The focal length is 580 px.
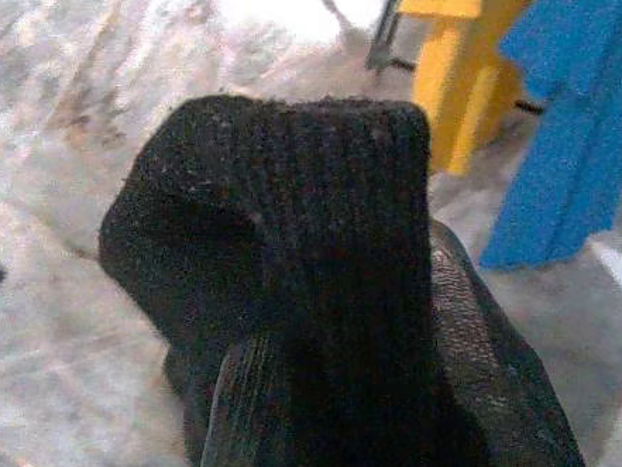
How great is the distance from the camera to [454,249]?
0.275ft

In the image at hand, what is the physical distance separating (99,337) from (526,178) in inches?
24.30

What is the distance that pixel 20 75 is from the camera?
1059 millimetres

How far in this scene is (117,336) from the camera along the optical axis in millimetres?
797

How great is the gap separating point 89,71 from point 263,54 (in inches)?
14.11

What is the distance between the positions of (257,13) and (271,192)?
1.375 m

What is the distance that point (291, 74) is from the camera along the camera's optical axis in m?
1.208

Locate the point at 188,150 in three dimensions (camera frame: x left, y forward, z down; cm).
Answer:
(1.4, 6.7, -1.0)

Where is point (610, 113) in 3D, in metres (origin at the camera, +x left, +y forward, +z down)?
(-0.385, 0.721, -0.154)

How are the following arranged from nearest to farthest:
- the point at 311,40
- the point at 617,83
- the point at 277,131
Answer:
the point at 277,131 < the point at 617,83 < the point at 311,40

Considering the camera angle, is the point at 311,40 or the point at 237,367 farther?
the point at 311,40

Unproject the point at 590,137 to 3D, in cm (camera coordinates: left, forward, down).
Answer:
(-36.7, 73.9, -12.6)

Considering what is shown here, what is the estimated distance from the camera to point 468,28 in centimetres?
66.3

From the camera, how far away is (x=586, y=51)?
2.025ft

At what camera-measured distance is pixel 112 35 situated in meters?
1.178

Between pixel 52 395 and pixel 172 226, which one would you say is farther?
pixel 52 395

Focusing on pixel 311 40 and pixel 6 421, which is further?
pixel 311 40

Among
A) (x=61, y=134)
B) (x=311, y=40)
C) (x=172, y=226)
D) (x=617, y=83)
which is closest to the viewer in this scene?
(x=172, y=226)

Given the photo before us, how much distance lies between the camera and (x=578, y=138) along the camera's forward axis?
0.716m

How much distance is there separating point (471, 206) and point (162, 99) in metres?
0.614

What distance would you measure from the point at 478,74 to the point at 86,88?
715mm

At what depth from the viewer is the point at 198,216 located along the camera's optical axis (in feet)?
0.271

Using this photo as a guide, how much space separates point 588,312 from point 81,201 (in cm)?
85.6
